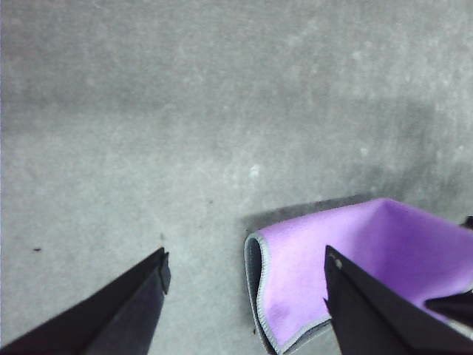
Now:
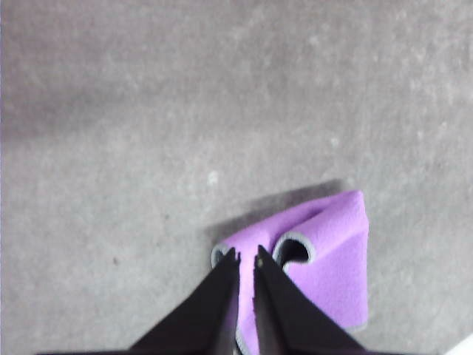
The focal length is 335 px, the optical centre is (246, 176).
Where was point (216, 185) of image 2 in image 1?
[256, 177]
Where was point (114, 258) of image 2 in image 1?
[162, 234]
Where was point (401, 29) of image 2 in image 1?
[433, 55]
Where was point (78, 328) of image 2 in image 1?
hidden
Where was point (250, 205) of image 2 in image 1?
[283, 201]
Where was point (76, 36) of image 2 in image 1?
[156, 26]
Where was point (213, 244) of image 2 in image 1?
[247, 233]
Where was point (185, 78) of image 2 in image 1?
[242, 76]
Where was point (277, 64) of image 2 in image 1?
[322, 73]
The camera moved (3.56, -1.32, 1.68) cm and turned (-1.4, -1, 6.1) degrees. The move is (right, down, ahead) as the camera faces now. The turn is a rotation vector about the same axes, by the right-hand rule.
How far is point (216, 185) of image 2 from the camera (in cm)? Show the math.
Same point in image 1: (256, 177)
Lens distortion: small
With the camera's turn undone = (256, 177) rotated by (1.4, 1, -6.1) degrees = (261, 167)
Disparity in x = 261 − 216 = 45 px
Pixels from centre = 261 − 246 = 15 px
Depth = (focal length × move right − pixels from centre × move ahead) ÷ disparity = (335 × 3.56 − 15 × 1.68) ÷ 45 = (1192.6 − 25.2) ÷ 45 = 1167.4 ÷ 45 = 25.9 cm
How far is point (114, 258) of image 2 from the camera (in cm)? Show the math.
Same point in image 1: (162, 234)
Lens distortion: small
With the camera's turn undone = (162, 234) rotated by (1.4, 1, -6.1) degrees = (175, 234)
Disparity in x = 175 − 114 = 61 px
Pixels from centre = 175 − 246 = -71 px
Depth = (focal length × move right − pixels from centre × move ahead) ÷ disparity = (335 × 3.56 − (-71) × 1.68) ÷ 61 = (1192.6 − (-119.28)) ÷ 61 = 1311.88 ÷ 61 = 21.5 cm
